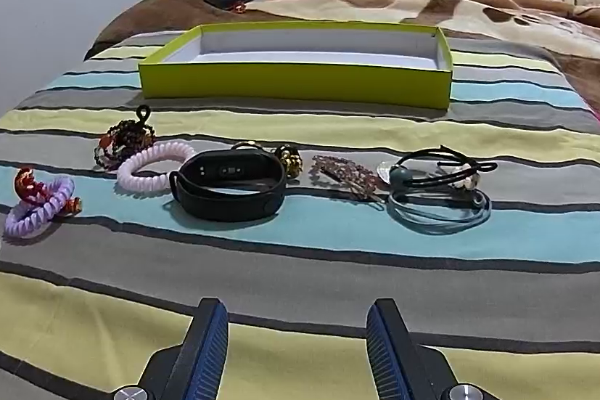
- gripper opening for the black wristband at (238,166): 6.8 cm
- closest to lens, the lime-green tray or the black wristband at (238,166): the black wristband
